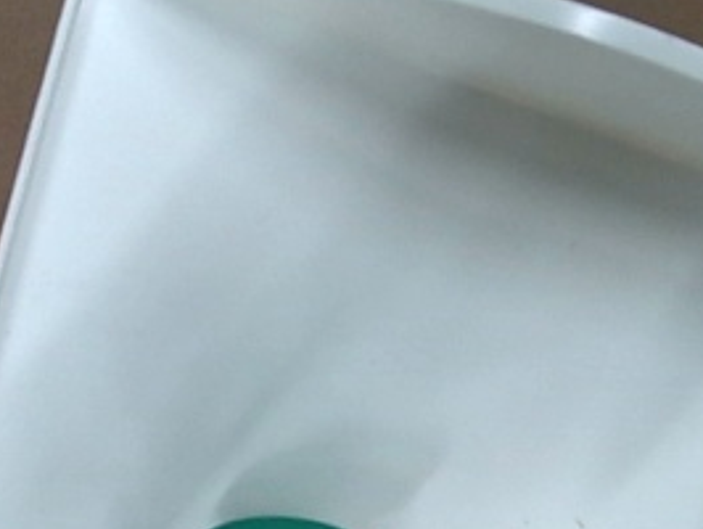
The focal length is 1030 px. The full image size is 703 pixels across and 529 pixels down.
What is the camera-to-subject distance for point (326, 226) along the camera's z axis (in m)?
0.20

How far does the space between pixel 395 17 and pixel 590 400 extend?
9.6 centimetres

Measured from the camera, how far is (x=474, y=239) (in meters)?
0.21

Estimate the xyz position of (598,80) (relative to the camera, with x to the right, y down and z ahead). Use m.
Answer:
(0.042, -0.031, 0.178)

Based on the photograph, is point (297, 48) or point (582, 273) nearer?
point (297, 48)

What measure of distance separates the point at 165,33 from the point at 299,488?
9.2 centimetres

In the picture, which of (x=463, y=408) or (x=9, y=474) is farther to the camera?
(x=463, y=408)

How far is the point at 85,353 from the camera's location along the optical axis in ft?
0.63

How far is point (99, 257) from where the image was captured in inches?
7.51

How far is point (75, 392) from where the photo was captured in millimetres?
192

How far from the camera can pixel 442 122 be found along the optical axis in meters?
0.21

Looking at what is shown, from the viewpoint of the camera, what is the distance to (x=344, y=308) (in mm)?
206

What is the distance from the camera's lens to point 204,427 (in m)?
0.20

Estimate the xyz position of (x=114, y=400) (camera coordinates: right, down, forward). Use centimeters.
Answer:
(-4.5, 2.6, 19.4)

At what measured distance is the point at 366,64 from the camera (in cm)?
20.3

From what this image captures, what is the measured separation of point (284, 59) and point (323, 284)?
1.73 inches

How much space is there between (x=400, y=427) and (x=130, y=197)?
0.07 m

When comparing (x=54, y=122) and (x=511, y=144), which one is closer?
(x=54, y=122)

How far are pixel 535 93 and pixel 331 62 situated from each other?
0.130ft

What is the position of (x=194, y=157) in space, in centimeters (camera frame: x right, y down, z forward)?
(-3.0, -2.0, 19.5)
